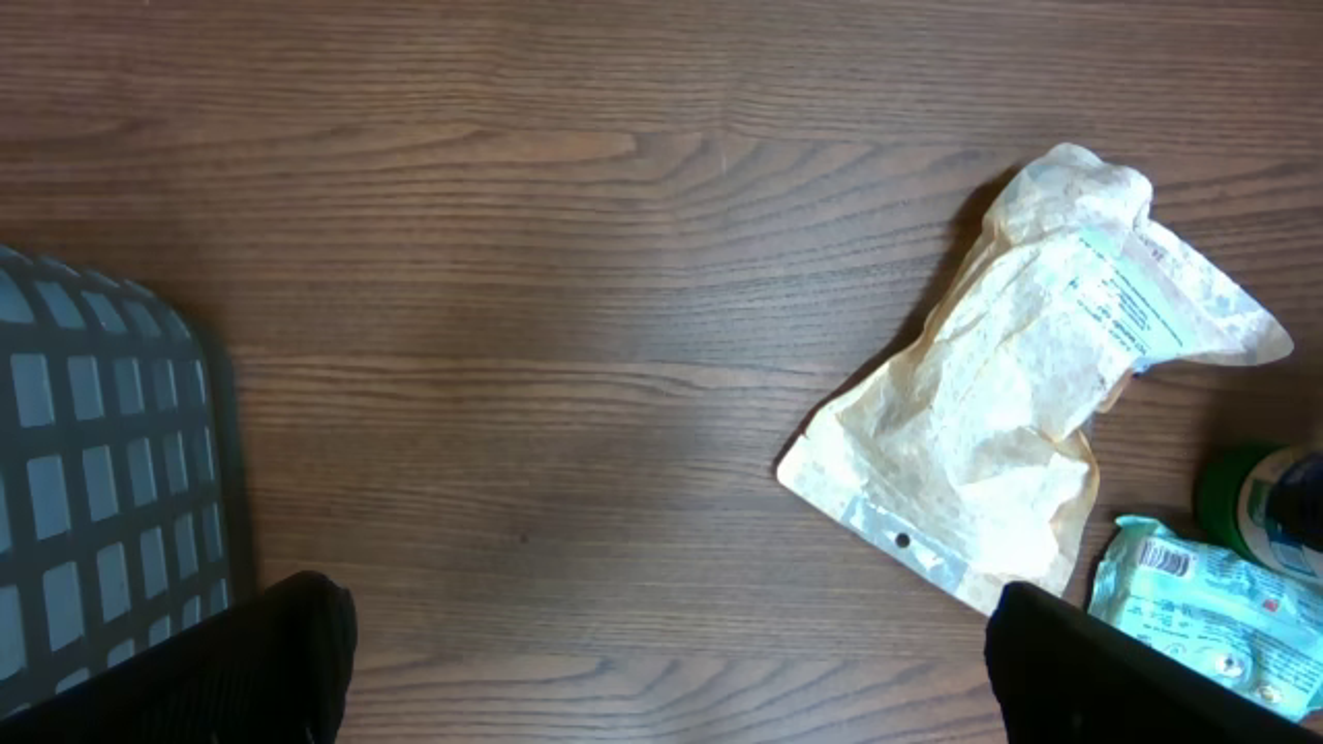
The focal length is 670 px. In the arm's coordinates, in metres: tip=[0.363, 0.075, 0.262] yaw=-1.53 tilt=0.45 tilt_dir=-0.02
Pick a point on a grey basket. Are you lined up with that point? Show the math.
Grey basket: pixel (116, 575)
Spot straight below the gripper: (647, 432)
Offset right in the picture: about -0.194 m
Offset up in the picture: about -0.043 m
Picture right, in the arm's axes = (cos(yaw), sin(yaw)) = (cos(-1.53), sin(-1.53)) = (0.041, -0.999)
Picture up, in the arm's axes = (-sin(yaw), cos(yaw)) = (0.999, 0.041)
Move = offset right * picture right + offset up * picture up = -0.194 * (0.041, -0.999) + (-0.043) * (0.999, 0.041) = (-0.051, 0.192) m
New position = tip + move = (0.363, 0.075) + (-0.051, 0.192) = (0.312, 0.267) m
Distance to move = sqrt((-0.051)^2 + 0.192^2) = 0.199 m
Lined up (within 0.02 m)? 0.199 >= 0.02, so no
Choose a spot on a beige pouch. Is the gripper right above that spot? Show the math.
Beige pouch: pixel (943, 457)
Spot straight below the gripper: (647, 432)
Offset right in the picture: about 0.146 m
Offset up in the picture: about -0.008 m
Picture right, in the arm's axes = (cos(yaw), sin(yaw)) = (cos(-1.53), sin(-1.53)) = (0.041, -0.999)
Picture up, in the arm's axes = (-sin(yaw), cos(yaw)) = (0.999, 0.041)
Move = offset right * picture right + offset up * picture up = 0.146 * (0.041, -0.999) + (-0.008) * (0.999, 0.041) = (-0.002, -0.146) m
New position = tip + move = (0.363, 0.075) + (-0.002, -0.146) = (0.361, -0.071) m
Distance to move = sqrt((-0.002)^2 + (-0.146)^2) = 0.146 m
Lined up (within 0.02 m)? 0.146 >= 0.02, so no
